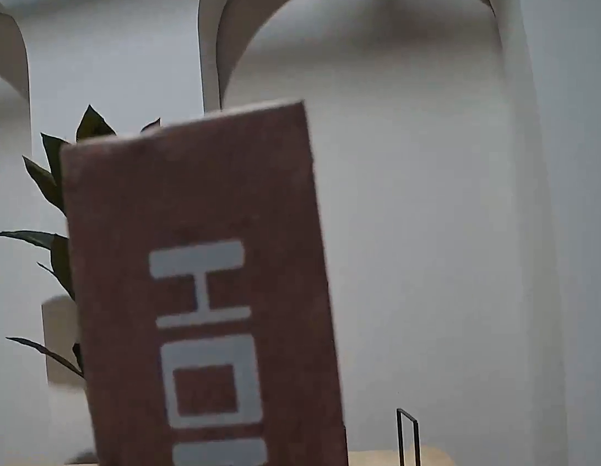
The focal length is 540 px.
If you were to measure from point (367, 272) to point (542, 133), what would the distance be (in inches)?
21.37

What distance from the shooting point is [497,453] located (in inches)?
54.24

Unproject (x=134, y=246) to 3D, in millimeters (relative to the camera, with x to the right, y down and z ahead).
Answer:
(-26, 1, 83)

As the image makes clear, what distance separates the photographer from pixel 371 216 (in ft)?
4.952

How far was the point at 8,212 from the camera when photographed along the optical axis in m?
1.583

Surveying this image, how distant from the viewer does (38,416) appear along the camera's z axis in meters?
1.472

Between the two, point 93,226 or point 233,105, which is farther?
point 233,105

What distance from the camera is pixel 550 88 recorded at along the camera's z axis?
4.377ft

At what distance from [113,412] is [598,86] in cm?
150.1

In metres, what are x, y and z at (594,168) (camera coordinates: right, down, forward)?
(0.693, -0.163, 1.296)

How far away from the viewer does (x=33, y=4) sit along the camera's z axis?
1484mm

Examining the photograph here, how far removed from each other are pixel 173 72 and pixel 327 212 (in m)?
0.546

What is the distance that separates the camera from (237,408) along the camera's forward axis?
0.079 m

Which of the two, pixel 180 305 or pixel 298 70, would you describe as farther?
pixel 298 70

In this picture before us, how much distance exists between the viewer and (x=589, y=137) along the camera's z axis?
1.308 meters

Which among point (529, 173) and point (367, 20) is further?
point (367, 20)

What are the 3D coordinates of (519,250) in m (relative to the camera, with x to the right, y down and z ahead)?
(0.585, 0.035, 1.458)

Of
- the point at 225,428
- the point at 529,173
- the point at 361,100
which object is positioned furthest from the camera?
the point at 361,100

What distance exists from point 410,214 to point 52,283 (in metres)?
0.992

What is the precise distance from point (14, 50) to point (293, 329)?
6.331ft

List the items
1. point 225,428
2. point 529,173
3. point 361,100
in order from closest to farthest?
1. point 225,428
2. point 529,173
3. point 361,100

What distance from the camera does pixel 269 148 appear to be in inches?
3.33

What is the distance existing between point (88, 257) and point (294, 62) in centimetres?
158.9
